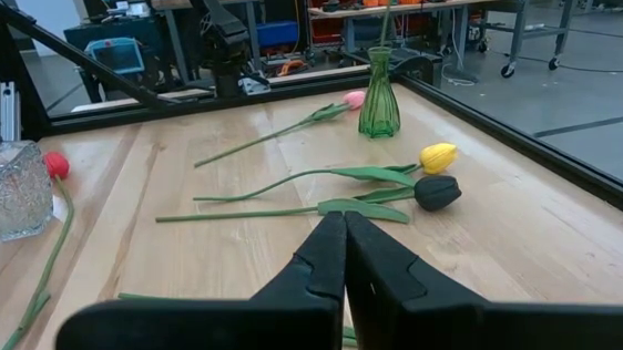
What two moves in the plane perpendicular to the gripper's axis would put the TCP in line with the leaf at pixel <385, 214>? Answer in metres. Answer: right 0.065 metres, down 0.125 metres
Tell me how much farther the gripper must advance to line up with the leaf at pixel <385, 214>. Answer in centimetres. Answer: 23.3 centimetres
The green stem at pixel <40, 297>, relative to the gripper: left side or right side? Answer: left
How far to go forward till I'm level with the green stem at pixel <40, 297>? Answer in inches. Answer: 6.1 inches
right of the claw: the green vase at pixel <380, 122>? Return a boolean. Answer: true
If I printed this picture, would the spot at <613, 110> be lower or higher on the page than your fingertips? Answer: higher
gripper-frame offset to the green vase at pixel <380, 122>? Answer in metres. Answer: right 0.091 metres, down 0.077 metres, forward 0.427 metres
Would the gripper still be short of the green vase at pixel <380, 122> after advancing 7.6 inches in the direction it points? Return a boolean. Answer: true
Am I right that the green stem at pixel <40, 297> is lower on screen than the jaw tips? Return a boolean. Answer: true
